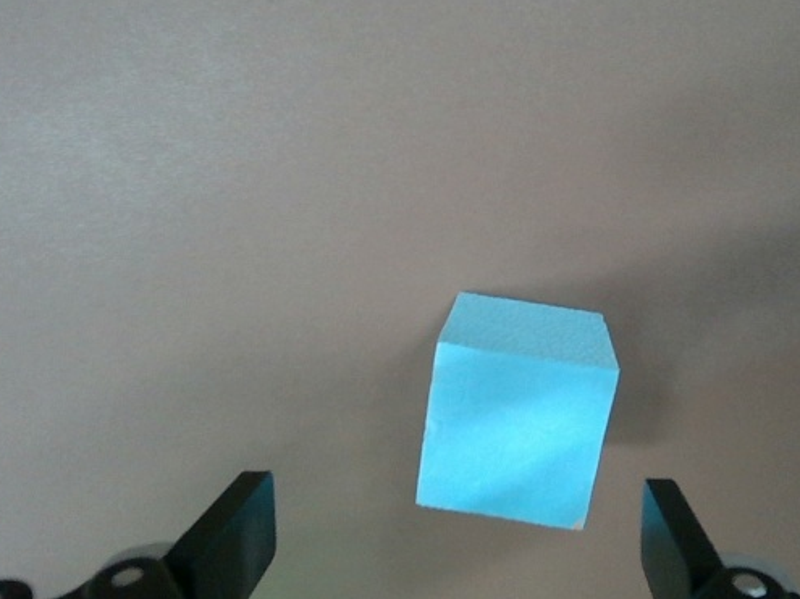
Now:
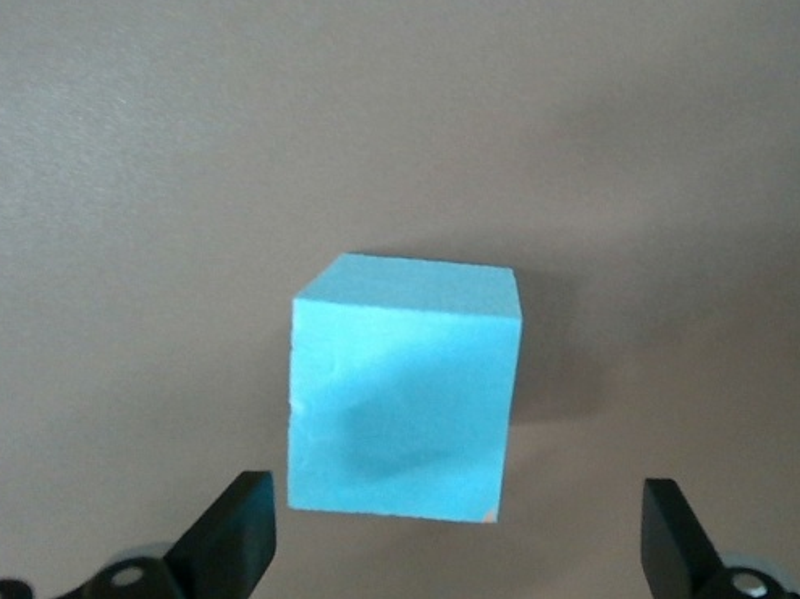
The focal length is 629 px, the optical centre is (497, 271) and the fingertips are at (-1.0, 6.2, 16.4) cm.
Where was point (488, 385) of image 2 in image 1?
[586, 420]
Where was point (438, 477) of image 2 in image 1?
[539, 490]
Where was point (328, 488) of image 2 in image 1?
[450, 492]
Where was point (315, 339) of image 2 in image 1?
[451, 374]
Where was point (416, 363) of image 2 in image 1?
[529, 399]
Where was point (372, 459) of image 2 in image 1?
[487, 472]
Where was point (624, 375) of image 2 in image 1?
[701, 397]
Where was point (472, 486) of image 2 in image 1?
[566, 500]
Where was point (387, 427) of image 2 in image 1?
[501, 447]
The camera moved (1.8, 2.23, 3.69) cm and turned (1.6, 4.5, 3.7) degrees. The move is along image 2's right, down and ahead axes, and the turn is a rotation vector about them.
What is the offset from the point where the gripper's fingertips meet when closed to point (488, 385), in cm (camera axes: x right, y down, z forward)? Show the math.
Match in image 1: (586, 420)
Lens distortion: small
Without the rotation = (586, 420) rotated by (-1.6, -4.5, -3.7) degrees = (546, 433)
Shift in x = 546 - 488 = 58 px
Pixels from centre = 546 - 497 = 49 px
Depth = (focal length · move right - pixels from centre · move ahead) / shift = (629 · 1.8 - 49 · 3.69) / 58 = (1132.2 - 180.81) / 58 = 951.39 / 58 = 16.4 cm
Right of the camera = (x - centre x) · depth / focal length = (488 - 497) · 16.4 / 629 = -0.2 cm
Down from the camera = (y - centre y) · depth / focal length = (385 - 271) · 16.4 / 629 = 3.0 cm
From the fingertips = (right, down, depth) - fingertips = (-0.2, 3.0, 16.4) - (-1.0, 6.2, 16.4) = (0.8, -3.2, 0.0) cm
Is that point where the fingertips would close? no
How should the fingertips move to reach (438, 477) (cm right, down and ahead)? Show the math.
Match in image 1: (539, 490)
Lens distortion: small
Without the rotation = (539, 490) rotated by (-1.6, -4.5, -3.7) degrees = (504, 508)
Shift in x = 504 - 438 = 66 px
Pixels from centre = 504 - 497 = 7 px
Depth = (focal length · move right - pixels from centre · move ahead) / shift = (629 · 1.8 - 7 · 3.69) / 66 = (1132.2 - 25.83) / 66 = 1106.37 / 66 = 16.8 cm
Right of the camera = (x - centre x) · depth / focal length = (438 - 497) · 16.8 / 629 = -1.6 cm
Down from the camera = (y - centre y) · depth / focal length = (477 - 271) · 16.8 / 629 = 5.5 cm
From the fingertips = (right, down, depth) - fingertips = (-1.6, 5.5, 16.8) - (-1.0, 6.2, 16.4) = (-0.6, -0.7, 0.4) cm
Is that point where the fingertips would close? yes
